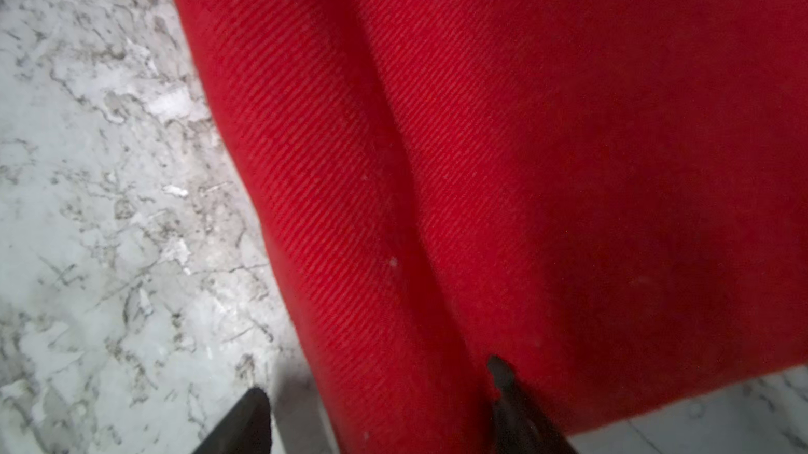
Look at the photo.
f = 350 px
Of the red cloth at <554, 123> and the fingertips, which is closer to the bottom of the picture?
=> the fingertips
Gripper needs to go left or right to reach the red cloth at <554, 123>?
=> right
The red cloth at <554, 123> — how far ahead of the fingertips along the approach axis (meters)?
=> 0.025 meters
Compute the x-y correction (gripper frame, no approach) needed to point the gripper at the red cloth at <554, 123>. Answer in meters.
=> right: 0.042 meters / up: 0.068 meters
